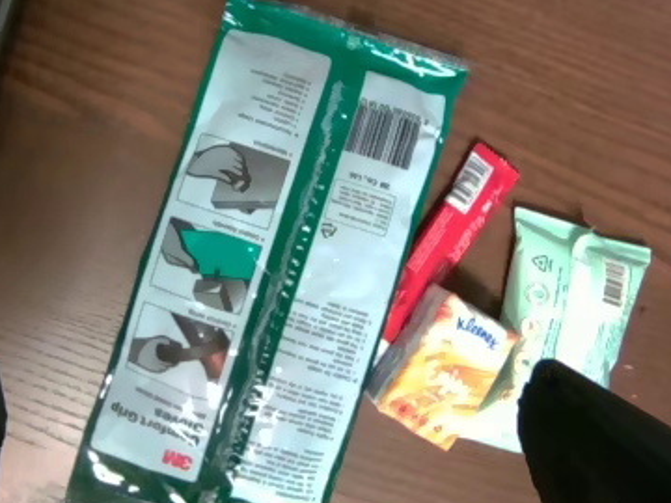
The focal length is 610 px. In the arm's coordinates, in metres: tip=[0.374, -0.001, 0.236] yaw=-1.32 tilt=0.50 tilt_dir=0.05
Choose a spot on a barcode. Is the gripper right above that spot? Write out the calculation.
Barcode: at (392, 131)
Where the gripper would land: (211, 255)
Error right in the image ≈ 0.097 m
Error up in the image ≈ 0.067 m
Image right, in the arm's axes = (cos(yaw), sin(yaw)) = (cos(-1.32), sin(-1.32)) = (0.248, -0.969)
Image up, in the arm's axes = (-sin(yaw), cos(yaw)) = (0.969, 0.248)
Move = error right * image right + error up * image up = 0.097 * (0.248, -0.969) + 0.067 * (0.969, 0.248) = (0.089, -0.077) m
Target = tip + move = (0.374, -0.001) + (0.089, -0.077) = (0.463, -0.078) m
Distance to move = sqrt(0.089^2 + (-0.077)^2) = 0.118 m
Lined up (within 0.02 m)? 0.118 >= 0.02, so no
